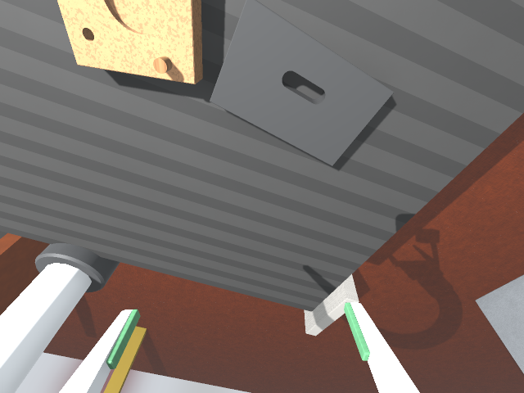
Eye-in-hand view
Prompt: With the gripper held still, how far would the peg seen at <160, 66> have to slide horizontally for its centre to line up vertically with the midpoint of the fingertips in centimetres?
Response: about 10.4 centimetres

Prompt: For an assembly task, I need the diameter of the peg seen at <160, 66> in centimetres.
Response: about 0.8 centimetres

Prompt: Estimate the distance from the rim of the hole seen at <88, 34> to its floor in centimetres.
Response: about 0.8 centimetres

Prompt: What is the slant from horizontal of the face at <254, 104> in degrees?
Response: about 0 deg

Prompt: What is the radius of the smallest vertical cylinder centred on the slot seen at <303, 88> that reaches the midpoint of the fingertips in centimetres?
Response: about 7.5 centimetres

